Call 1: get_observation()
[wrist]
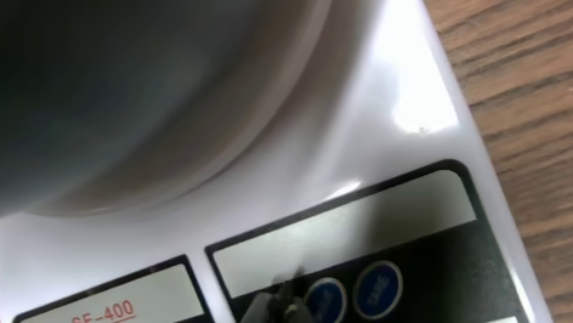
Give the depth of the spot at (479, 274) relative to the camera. 8.9 cm
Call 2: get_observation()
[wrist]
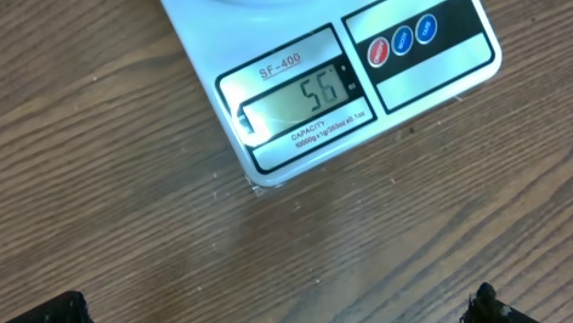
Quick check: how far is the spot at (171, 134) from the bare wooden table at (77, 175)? 5.6 cm
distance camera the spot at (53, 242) 21.0 cm
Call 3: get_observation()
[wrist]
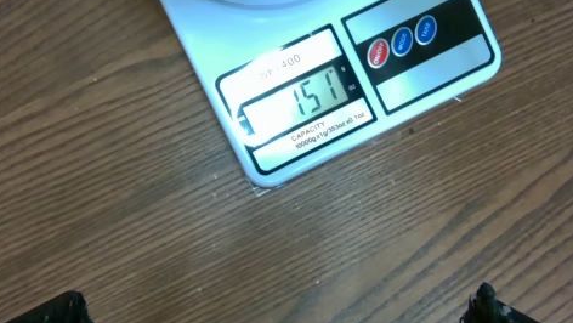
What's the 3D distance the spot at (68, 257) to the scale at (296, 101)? 14.8 cm
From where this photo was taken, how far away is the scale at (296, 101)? 20.5 cm
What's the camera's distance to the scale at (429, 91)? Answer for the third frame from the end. 9.1 cm
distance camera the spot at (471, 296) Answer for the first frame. 9.0 cm
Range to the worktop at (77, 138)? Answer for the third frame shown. 21.7 cm
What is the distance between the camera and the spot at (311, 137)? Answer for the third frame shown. 20.4 cm
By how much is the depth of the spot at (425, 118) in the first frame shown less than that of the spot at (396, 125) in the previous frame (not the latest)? 11.9 cm
